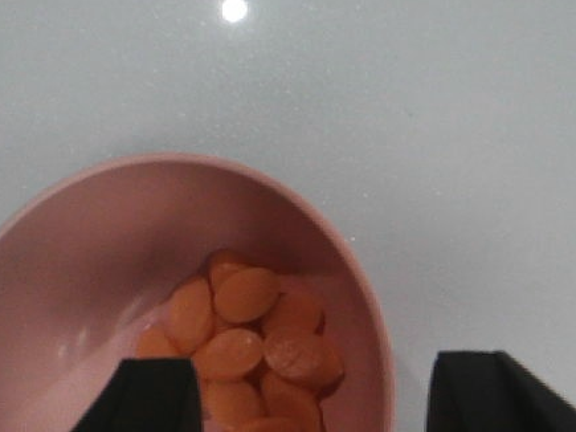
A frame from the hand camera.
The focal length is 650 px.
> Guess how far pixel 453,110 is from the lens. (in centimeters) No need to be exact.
About 25 cm.
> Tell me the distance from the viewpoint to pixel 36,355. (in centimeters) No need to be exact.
The camera is 22 cm from pixel 36,355.
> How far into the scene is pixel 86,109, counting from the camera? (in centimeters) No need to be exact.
About 27 cm from the camera.
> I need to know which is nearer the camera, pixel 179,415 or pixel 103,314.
Should be pixel 179,415.
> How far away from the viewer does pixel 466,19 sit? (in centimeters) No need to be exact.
Estimated at 26 cm.
